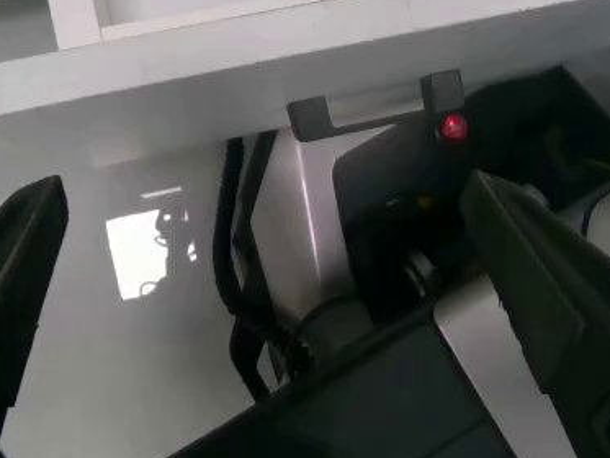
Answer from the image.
**Question:** What's the range from the camera to the spot at (597, 337)? Tell me briefly.
**Answer:** Roughly 8.9 centimetres.

**Question:** How far from the camera would you say the spot at (553, 249) is? Answer in a sentence.
**Answer:** That's 10.5 centimetres.

**Question:** Is the spot at (252, 344) in excess of 40 centimetres from the lens?
**Answer:** yes

